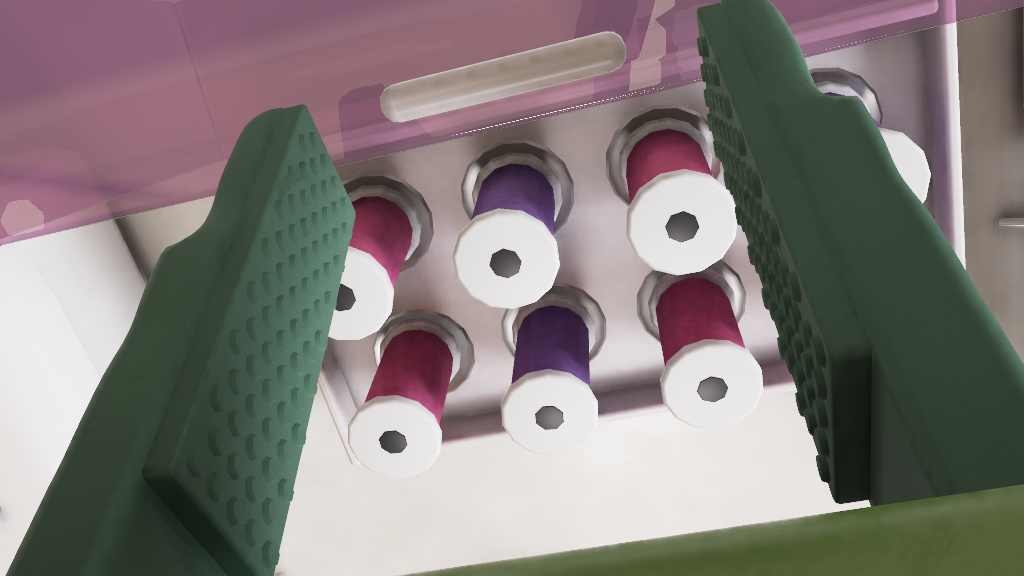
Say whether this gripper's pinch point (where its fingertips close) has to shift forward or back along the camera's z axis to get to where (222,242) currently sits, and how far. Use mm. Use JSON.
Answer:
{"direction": "back", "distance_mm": 35}

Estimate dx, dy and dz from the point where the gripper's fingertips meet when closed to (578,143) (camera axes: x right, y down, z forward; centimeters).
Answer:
(2.4, -2.0, 16.9)

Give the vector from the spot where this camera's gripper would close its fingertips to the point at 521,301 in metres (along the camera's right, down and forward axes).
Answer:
(0.003, 0.036, 0.131)

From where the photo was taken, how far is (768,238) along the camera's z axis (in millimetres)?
96

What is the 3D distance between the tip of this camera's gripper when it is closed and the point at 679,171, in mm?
122

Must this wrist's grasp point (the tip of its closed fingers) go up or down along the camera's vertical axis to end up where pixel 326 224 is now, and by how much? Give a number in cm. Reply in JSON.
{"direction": "down", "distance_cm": 2.2}

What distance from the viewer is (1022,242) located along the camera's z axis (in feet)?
1.178

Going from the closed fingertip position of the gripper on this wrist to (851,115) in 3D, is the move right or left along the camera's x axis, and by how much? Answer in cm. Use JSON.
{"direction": "right", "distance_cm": 3.7}

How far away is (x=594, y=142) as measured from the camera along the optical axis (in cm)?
31.1

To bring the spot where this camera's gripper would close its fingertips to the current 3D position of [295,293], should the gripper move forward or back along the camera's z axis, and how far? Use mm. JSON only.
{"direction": "back", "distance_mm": 27}

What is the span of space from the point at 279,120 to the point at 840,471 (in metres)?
0.093

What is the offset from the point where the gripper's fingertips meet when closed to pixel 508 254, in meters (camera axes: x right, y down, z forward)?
(-0.001, 0.021, 0.123)

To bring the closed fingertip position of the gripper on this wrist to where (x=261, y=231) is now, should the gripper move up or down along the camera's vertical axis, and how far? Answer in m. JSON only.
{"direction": "down", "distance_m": 0.024}

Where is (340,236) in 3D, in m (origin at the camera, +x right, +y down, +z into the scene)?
(-0.027, -0.008, 0.136)

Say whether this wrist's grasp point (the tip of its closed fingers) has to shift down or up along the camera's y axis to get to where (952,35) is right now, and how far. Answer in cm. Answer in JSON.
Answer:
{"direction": "up", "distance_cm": 4.7}

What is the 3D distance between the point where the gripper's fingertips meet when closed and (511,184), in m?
0.148

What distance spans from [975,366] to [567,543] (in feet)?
1.311

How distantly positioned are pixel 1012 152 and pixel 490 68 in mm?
287

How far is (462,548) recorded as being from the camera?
1.485ft

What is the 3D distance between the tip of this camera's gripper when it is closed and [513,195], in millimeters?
139
